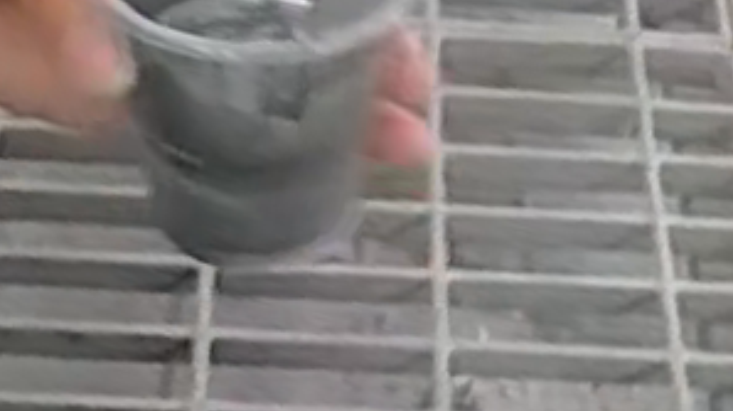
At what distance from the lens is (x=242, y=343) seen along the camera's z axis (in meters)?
0.774

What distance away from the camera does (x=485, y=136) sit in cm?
87.9

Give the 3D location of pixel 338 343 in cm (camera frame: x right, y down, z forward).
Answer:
(-1.3, 6.5, 77.6)

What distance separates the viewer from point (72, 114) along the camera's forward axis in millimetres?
423

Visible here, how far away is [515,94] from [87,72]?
549mm

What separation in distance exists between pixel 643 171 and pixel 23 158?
324mm

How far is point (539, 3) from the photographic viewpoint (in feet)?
3.078

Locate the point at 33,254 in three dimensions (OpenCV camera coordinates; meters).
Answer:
(-0.162, 0.024, 0.791)

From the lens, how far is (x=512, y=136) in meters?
0.876

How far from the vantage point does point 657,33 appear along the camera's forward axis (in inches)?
35.97

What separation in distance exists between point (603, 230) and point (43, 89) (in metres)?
0.470

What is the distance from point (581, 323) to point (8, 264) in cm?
28.4

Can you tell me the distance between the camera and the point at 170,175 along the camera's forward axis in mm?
381

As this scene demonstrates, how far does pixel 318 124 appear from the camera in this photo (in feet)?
1.221

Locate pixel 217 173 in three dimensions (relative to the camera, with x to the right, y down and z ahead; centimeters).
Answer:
(-3.4, -0.7, 37.3)

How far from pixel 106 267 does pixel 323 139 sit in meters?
0.434

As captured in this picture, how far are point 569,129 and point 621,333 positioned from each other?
12.6 cm

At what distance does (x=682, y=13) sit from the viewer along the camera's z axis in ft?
3.037
